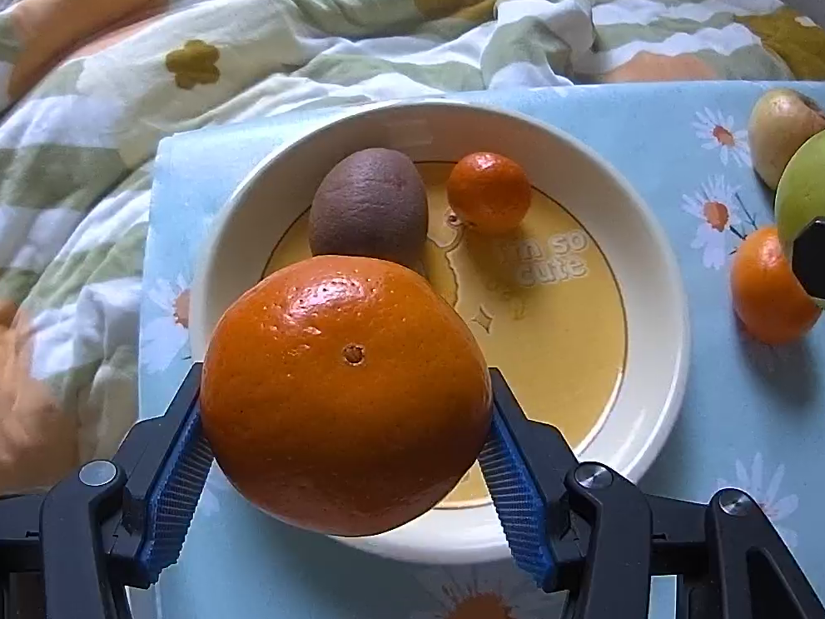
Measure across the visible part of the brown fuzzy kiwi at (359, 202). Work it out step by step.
Actual span ≈ 4.7 cm
Edges: (315, 194), (428, 216)
Apparent span = √((428 − 315)² + (216 − 194)²) = 115 px
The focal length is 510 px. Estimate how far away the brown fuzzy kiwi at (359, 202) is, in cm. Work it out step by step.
Distance = focal length × actual span ÷ apparent span = 510 × 4.7 ÷ 115 = 20.8 cm
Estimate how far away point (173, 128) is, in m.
0.554
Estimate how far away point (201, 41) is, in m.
0.570
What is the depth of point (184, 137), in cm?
29.3
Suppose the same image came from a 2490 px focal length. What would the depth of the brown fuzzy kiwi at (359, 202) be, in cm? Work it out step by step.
Distance = focal length × actual span ÷ apparent span = 2490 × 4.7 ÷ 115 = 101.8 cm
